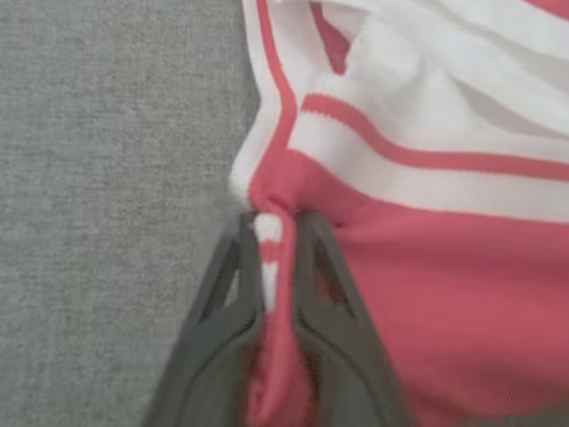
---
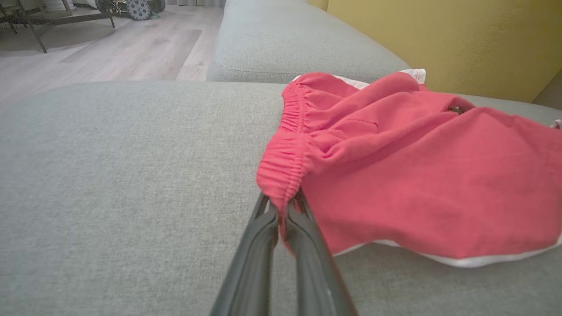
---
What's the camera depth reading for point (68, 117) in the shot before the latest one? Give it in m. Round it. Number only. 0.14
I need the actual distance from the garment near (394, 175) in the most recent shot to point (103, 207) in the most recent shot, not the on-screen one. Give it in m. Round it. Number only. 0.20
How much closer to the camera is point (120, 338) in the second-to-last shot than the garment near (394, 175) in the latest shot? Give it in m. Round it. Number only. 0.02
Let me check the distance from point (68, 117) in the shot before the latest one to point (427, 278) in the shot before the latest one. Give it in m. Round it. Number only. 0.09
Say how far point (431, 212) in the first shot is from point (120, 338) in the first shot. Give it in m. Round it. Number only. 0.07
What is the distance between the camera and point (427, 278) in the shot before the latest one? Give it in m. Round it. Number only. 0.12
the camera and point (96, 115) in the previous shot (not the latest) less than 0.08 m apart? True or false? false
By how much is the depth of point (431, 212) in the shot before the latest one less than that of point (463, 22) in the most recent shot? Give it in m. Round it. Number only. 0.36
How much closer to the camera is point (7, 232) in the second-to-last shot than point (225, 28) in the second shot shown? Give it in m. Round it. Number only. 0.56
